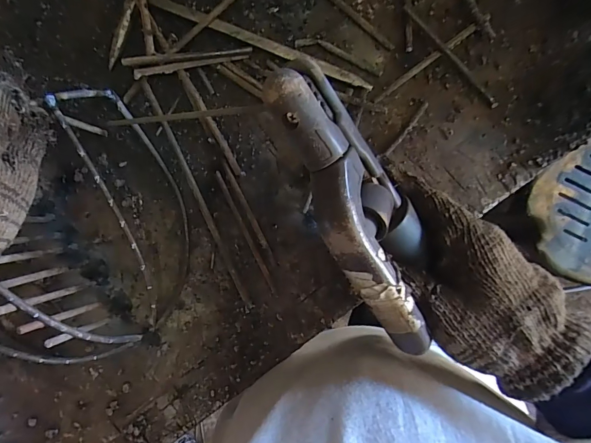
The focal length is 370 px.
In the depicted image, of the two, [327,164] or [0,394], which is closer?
[327,164]

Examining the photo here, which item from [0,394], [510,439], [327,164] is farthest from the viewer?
[0,394]

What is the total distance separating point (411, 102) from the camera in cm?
31.5

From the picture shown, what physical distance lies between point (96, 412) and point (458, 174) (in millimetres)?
387

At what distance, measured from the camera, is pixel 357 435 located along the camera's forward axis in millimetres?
229

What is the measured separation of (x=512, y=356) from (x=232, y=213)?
0.732 feet

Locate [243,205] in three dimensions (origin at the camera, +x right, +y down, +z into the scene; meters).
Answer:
(-0.046, -0.014, 0.324)

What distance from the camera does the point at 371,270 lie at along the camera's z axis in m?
0.21

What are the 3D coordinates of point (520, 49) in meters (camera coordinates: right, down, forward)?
(0.175, -0.135, 0.308)

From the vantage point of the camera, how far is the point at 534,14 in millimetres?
303

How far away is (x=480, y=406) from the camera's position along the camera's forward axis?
0.24 m

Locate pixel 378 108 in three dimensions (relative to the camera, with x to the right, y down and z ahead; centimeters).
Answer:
(6.4, -8.8, 29.7)

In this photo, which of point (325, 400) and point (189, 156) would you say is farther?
point (189, 156)

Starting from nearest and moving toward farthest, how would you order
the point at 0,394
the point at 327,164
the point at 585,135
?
the point at 327,164
the point at 585,135
the point at 0,394

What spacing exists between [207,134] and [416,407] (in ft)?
0.85

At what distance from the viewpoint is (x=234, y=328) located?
32.9cm

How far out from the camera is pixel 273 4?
31.6 centimetres

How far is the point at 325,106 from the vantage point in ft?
0.68

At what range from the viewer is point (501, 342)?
0.23 m

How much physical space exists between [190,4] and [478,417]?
37.4 cm

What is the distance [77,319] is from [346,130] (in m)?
0.30

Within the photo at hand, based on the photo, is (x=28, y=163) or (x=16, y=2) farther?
(x=16, y=2)

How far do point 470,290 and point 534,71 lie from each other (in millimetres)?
194
